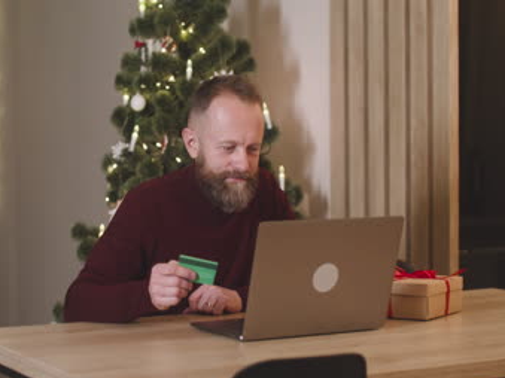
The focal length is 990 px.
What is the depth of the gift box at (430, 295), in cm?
221.9
